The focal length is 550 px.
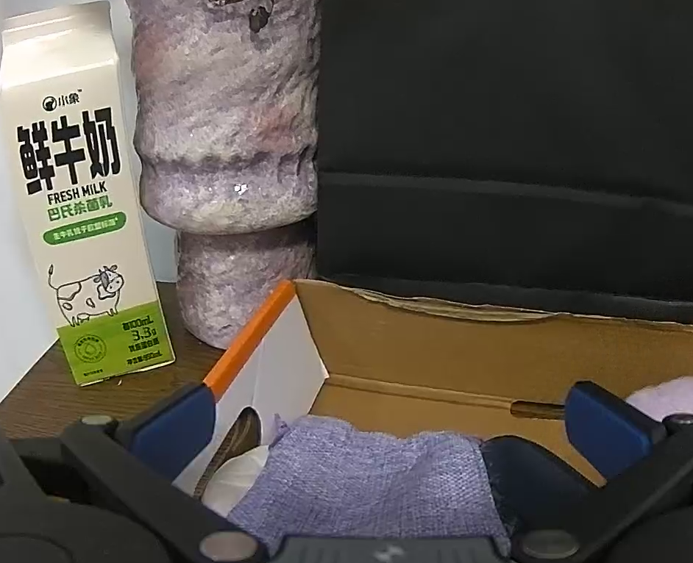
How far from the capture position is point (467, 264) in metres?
0.312

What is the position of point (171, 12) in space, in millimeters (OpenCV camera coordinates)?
(-96, -140, 256)

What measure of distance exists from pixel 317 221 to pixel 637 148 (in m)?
0.186

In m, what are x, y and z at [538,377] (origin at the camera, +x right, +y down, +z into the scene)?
(0.108, 0.055, 0.295)

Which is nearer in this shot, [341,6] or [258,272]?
[341,6]

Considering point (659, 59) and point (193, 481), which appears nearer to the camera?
point (193, 481)

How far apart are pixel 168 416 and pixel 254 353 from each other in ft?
0.488

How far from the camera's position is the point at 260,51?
27.1cm

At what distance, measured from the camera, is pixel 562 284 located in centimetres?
30.5

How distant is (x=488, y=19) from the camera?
25.2cm

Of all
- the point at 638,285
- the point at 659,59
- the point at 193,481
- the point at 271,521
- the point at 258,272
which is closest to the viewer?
the point at 271,521

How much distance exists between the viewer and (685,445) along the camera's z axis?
0.079m

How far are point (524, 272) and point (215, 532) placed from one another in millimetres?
273

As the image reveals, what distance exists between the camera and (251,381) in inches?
10.07

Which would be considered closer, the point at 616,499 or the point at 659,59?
the point at 616,499

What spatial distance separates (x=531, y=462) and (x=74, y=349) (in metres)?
0.276

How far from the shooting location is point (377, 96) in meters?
0.282

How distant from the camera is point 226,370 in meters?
0.239

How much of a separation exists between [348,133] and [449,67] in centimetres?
6.6

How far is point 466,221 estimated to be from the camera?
0.302 meters

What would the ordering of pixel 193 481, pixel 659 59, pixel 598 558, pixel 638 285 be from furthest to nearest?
pixel 638 285 > pixel 659 59 > pixel 193 481 > pixel 598 558

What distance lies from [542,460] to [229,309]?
22.4 centimetres

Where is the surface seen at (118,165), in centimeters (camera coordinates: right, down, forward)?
(-13.0, -6.4, 28.8)
